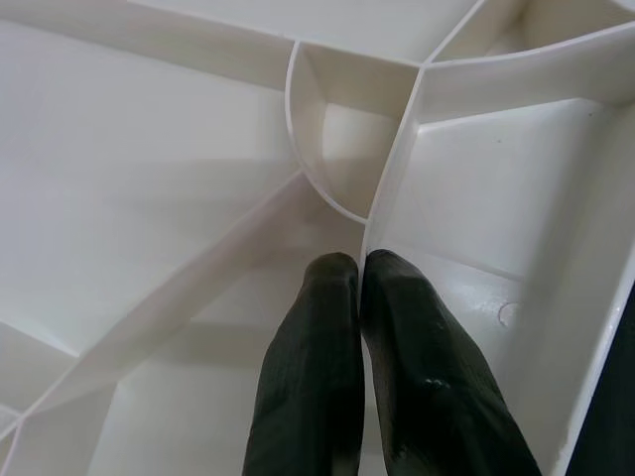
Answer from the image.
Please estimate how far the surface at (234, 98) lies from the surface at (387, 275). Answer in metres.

0.090 meters

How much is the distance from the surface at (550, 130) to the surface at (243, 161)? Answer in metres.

0.095 meters

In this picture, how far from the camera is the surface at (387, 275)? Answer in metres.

0.079 meters

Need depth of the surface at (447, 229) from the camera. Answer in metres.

0.115 meters

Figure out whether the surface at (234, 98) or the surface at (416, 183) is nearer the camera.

the surface at (416, 183)

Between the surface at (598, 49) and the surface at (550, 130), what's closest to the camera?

the surface at (598, 49)

